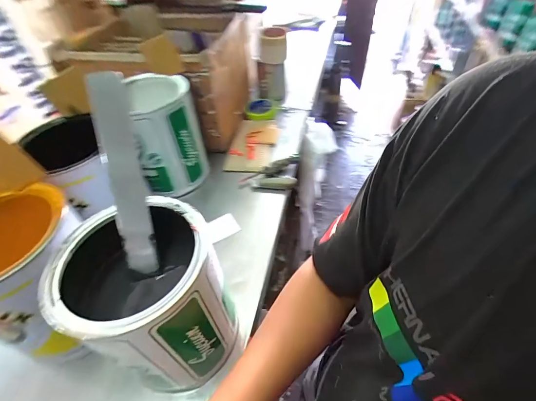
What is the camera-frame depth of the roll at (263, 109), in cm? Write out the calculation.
Edges: (245, 109), (280, 109)
Physical span parallel to the image plane ~ 9.7 cm
Span in pixels = 280 - 245 = 35 px
Focal length ~ 290 px
Depth = focal length * physical span / span in pixels = 290 * 9.7 / 35 = 80.4 cm
